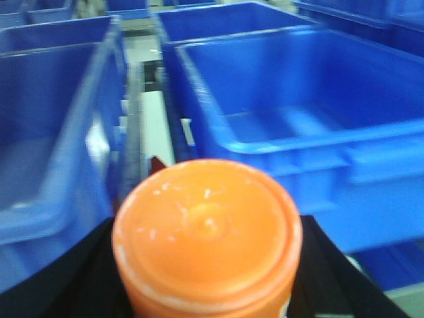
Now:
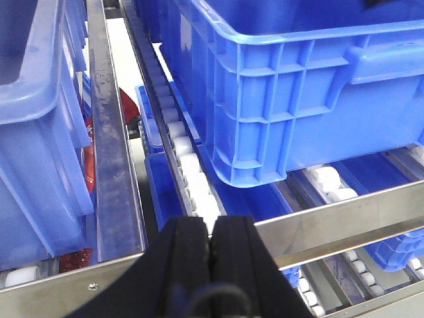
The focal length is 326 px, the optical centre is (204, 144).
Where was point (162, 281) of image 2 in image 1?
on the gripper
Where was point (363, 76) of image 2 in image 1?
[363, 176]
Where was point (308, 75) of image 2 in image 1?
[309, 176]
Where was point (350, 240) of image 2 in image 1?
out of view
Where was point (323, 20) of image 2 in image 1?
[346, 97]
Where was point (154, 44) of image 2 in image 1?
[184, 120]
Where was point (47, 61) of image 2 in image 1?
[65, 179]
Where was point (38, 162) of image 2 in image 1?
hidden
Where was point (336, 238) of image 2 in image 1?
out of view
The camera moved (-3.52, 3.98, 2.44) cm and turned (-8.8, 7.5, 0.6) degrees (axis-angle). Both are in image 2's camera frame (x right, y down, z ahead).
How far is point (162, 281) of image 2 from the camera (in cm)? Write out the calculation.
In image 1: it moves with the camera, so can't triangulate
Depth by eye ≈ 7.5 cm
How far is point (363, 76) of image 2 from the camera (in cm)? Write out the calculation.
In image 1: (363, 176)
Lens distortion: small
Corrected for the turn = (363, 176) rotated by (8.8, -7.5, -0.6) degrees = (313, 124)
Disparity in x = 313 − 363 = -50 px
Pixels from centre = 313 − 204 = 109 px
Depth = (focal length × move right − pixels from centre × move ahead) / disparity = (326 × (-3.52) − 109 × 2.44) / (-50) = (-1147.52 − 265.96) / (-50) = -1413.48 / (-50) = 28.3 cm
